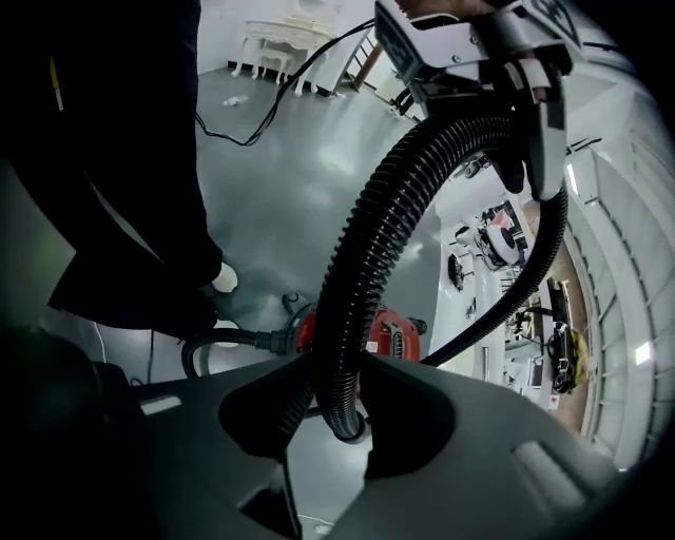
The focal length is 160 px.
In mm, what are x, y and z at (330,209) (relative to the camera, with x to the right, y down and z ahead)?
(-40, -373, 873)

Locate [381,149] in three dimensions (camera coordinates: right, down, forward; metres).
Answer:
(0.446, -1.281, 1.356)

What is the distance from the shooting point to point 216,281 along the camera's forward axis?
51.9cm

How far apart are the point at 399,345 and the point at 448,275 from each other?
5.037ft

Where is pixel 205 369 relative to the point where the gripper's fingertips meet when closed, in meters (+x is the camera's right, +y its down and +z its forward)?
(-0.480, 0.297, 0.327)

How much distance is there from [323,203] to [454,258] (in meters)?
1.498

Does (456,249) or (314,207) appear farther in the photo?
(456,249)

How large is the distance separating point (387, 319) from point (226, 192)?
0.875 m

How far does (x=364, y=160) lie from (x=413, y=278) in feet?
3.386

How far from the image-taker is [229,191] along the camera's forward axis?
0.645m

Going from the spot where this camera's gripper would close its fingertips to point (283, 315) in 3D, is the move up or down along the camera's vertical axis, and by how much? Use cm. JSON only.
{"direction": "down", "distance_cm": 12.1}

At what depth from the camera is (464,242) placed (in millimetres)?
1056

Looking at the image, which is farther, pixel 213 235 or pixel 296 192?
pixel 296 192

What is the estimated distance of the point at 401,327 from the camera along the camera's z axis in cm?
34.0

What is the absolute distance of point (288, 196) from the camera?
77.7 cm

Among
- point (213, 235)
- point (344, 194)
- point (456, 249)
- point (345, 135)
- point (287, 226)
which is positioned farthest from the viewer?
point (456, 249)

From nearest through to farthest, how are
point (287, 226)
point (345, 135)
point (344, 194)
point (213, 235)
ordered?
1. point (213, 235)
2. point (287, 226)
3. point (344, 194)
4. point (345, 135)

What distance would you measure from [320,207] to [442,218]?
1.283 meters

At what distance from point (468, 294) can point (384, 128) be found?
238.2 centimetres

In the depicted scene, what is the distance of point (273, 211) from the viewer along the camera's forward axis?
0.724 meters

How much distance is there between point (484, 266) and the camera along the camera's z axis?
3.011 ft

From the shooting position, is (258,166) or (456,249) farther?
(456,249)

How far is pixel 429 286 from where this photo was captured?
3.613ft

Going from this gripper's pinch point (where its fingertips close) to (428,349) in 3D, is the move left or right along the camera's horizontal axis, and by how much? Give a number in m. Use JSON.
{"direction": "right", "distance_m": 0.633}

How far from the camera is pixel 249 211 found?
2.202 feet

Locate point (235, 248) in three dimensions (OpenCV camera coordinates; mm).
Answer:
(-436, -112, 612)

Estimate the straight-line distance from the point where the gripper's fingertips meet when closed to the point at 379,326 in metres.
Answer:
0.245
